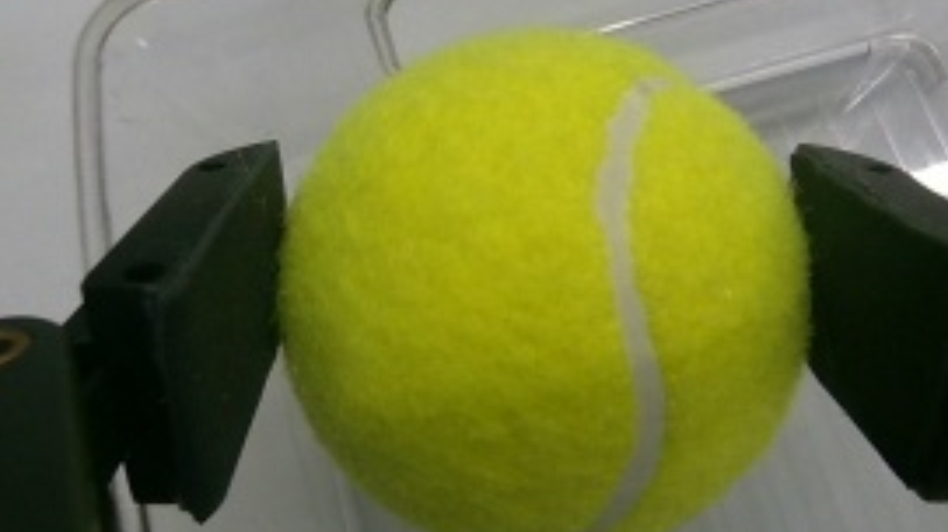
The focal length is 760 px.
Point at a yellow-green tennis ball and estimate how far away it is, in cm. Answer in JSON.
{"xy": [543, 253], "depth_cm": 8.2}
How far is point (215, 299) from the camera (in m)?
0.08
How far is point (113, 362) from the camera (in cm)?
7.6
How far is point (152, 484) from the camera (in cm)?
8.1
